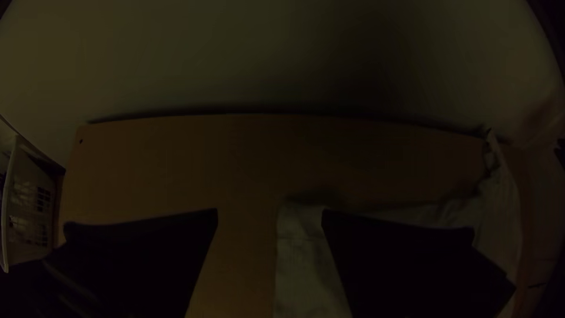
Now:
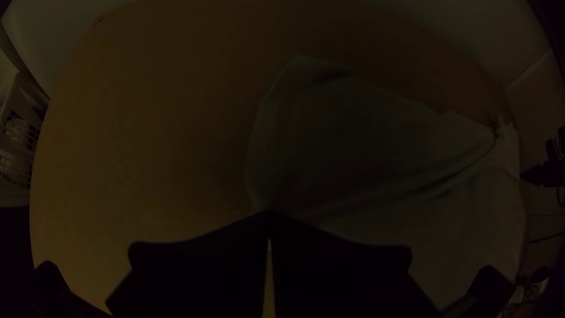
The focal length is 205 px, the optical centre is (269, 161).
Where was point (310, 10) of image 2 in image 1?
[334, 182]
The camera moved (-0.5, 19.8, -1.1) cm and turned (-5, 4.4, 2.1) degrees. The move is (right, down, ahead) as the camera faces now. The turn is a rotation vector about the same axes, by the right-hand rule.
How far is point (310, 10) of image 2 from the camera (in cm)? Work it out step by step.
In image 1: (334, 182)
Lens distortion: too large to triangulate
Depth by eye ≈ 20.7 cm
